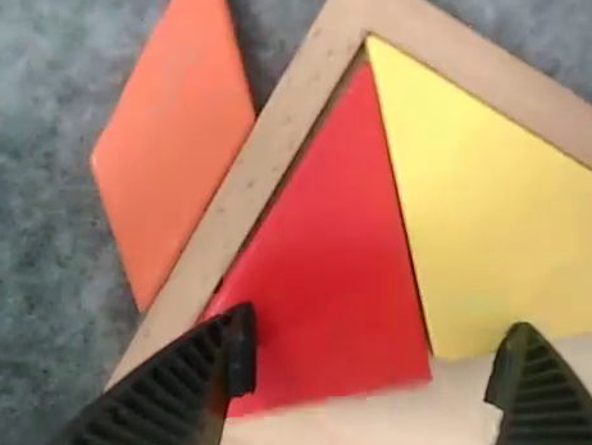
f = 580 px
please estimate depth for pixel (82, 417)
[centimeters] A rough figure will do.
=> 9 centimeters or so.
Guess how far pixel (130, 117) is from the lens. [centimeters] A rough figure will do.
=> It's about 12 centimeters away.
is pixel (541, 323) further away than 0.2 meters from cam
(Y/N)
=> N
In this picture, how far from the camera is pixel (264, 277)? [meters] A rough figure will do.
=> Its depth is about 0.13 meters.
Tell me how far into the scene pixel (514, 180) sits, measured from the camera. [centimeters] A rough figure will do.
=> 12 centimeters.
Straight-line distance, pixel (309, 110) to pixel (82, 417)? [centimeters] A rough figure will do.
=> Roughly 7 centimeters.
